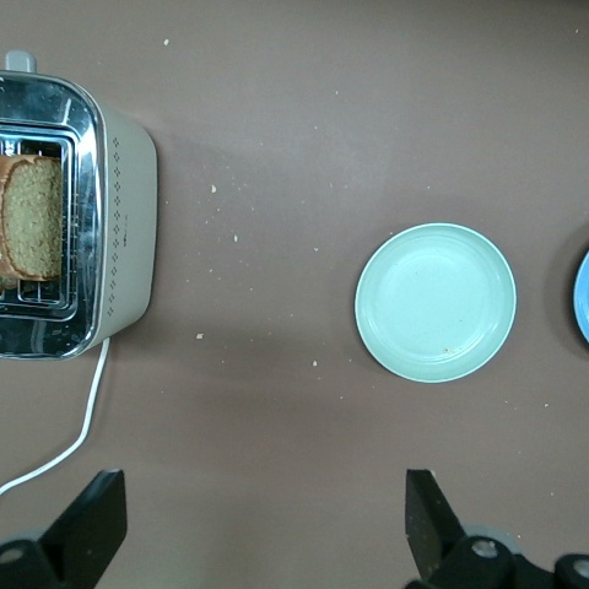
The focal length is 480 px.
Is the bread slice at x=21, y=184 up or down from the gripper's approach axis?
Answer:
Go up.
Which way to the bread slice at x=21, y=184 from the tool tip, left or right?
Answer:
Pretty sure it's left.
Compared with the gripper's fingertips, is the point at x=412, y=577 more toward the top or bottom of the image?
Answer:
The point at x=412, y=577 is nearer the bottom of the image than the gripper's fingertips.
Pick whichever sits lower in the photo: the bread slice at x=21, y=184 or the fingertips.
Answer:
In the photo, the fingertips appear lower than the bread slice at x=21, y=184.
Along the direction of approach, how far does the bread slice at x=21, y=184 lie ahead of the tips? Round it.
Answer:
That'd be 9 in.
